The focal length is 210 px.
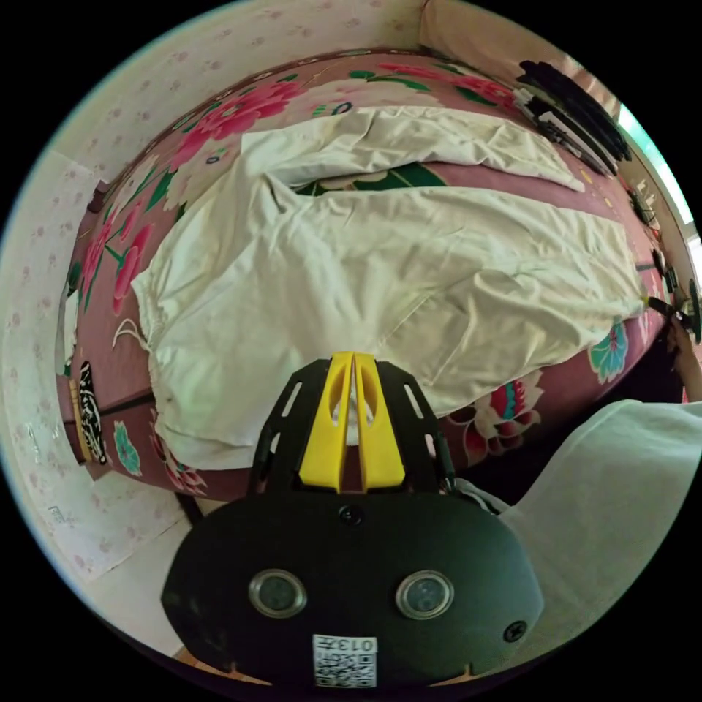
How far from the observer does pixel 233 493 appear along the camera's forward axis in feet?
0.764

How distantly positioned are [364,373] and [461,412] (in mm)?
161

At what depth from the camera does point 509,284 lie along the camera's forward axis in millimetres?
187

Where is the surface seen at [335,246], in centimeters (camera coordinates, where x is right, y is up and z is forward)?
(-2.2, 11.7, 20.2)

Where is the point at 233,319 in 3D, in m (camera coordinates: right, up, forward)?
(-0.143, 0.042, 0.213)

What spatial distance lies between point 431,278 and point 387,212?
0.091 meters

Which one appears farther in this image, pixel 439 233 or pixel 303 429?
pixel 439 233

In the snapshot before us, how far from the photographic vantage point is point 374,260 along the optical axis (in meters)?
0.200

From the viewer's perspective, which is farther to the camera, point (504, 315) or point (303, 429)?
point (504, 315)

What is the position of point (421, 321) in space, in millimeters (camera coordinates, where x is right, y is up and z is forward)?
(65, 34, 196)

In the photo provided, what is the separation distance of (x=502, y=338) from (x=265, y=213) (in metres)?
0.310

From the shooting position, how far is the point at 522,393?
0.652ft

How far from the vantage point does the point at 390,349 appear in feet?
0.645

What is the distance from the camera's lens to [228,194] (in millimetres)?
233

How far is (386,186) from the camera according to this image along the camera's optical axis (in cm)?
21.9

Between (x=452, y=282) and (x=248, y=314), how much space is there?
0.744 ft

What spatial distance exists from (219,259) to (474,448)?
40.0 cm

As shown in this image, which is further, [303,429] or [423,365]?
[423,365]

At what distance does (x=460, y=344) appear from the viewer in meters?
0.190

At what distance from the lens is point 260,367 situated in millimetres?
202

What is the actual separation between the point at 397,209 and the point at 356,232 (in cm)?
5.8
